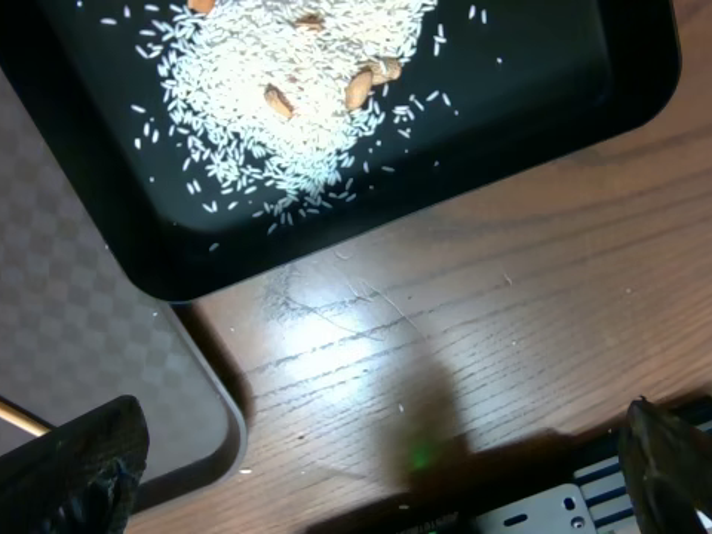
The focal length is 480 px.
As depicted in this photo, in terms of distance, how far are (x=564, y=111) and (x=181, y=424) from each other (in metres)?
0.29

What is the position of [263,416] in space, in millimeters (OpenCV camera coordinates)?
(-59, 96, 313)

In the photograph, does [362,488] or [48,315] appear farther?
[362,488]

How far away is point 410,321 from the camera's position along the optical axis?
0.951 feet

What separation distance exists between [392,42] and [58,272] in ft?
0.73

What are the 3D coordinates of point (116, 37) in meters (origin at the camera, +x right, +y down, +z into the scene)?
(-0.117, -0.112, 0.238)

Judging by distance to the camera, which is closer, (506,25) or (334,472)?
(506,25)

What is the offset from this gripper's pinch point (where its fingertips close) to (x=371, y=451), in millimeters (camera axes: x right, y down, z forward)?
(7, 89, 228)

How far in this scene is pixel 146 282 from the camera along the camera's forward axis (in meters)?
0.24

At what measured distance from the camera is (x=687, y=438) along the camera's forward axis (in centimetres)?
7.6

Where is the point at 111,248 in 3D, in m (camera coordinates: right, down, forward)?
(-0.118, -0.009, 0.237)

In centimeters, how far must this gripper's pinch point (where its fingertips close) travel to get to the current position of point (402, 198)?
17.3

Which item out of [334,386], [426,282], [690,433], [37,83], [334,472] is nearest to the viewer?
[690,433]

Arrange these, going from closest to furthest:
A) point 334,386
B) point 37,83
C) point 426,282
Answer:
point 37,83
point 426,282
point 334,386

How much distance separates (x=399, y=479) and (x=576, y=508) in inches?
4.68

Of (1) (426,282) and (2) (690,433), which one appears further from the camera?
(1) (426,282)

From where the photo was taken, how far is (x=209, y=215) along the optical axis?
0.27 m

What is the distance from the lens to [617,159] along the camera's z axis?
256 millimetres

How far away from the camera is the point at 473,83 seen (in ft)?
0.79

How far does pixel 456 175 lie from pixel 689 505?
0.19 m

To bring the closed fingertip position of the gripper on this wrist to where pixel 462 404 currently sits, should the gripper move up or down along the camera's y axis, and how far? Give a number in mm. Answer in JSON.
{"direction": "down", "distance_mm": 55}

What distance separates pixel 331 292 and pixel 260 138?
0.311ft

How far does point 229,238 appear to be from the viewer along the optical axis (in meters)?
0.27

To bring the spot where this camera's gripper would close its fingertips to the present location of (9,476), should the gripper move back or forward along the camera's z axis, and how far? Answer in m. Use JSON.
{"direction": "back", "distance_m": 0.028}

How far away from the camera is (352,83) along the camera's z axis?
0.788 ft

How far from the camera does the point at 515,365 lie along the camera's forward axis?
0.30 metres

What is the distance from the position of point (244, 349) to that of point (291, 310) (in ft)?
0.13
